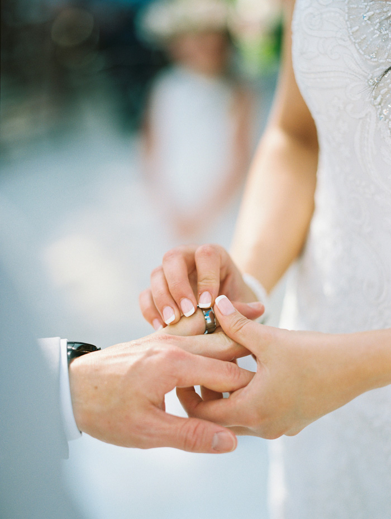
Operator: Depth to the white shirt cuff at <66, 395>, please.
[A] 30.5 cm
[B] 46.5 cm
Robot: B
